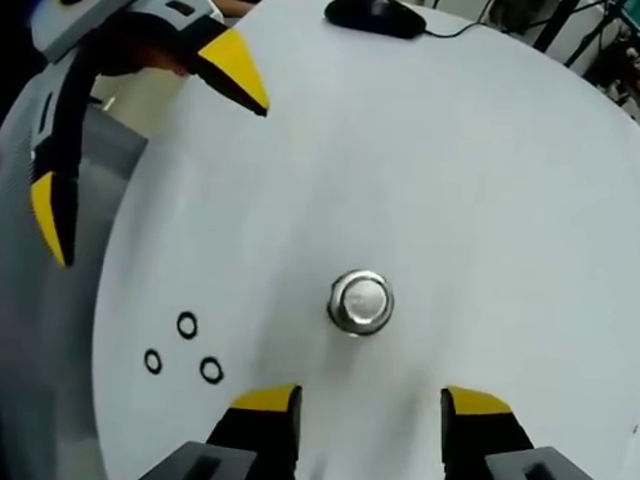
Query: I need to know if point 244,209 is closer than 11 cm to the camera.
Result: no
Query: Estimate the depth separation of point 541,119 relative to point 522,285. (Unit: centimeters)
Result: 3.6 cm
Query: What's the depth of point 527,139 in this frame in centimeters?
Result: 18.0 cm
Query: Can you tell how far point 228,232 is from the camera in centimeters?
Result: 18.0 cm
